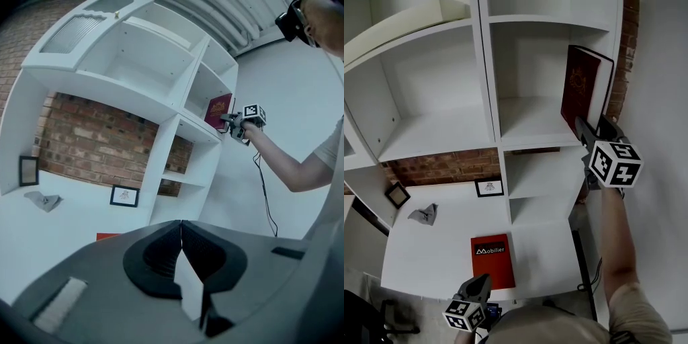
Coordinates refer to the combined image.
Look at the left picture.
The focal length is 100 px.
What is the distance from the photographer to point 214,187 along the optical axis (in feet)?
2.834

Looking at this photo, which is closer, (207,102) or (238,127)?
(238,127)

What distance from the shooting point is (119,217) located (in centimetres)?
43.5

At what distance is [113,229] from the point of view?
0.348 meters

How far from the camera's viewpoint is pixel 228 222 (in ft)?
2.208

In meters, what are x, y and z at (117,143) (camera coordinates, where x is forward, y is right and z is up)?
(0.563, -0.325, 0.170)

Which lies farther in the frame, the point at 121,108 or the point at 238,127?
the point at 121,108

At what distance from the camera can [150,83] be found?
484 mm

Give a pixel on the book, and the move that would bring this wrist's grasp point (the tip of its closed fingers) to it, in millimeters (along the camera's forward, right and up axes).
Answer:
[217,111], offset (353, 225, 376)

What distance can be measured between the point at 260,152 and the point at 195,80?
549mm

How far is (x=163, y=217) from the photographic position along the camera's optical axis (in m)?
0.535

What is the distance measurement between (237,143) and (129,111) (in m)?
0.819

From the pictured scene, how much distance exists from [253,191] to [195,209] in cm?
43.1

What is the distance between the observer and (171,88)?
0.486 m

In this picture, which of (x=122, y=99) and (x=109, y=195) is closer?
(x=122, y=99)

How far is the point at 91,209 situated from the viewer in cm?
40.4

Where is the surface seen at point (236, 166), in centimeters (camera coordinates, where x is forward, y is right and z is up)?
(72.0, 51.1, 4.6)

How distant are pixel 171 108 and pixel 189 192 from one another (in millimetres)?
479
